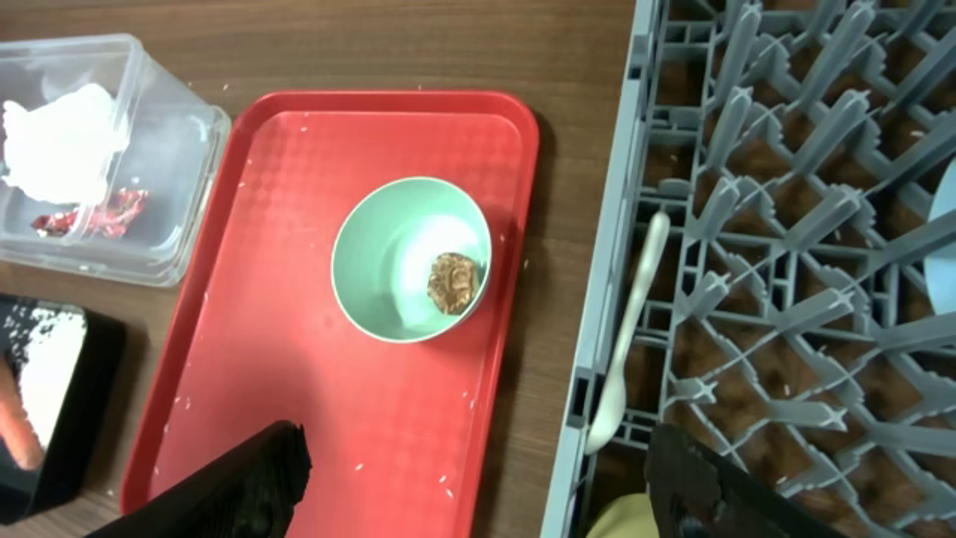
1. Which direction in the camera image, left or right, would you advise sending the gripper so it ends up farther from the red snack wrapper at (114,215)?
right
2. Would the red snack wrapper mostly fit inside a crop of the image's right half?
no
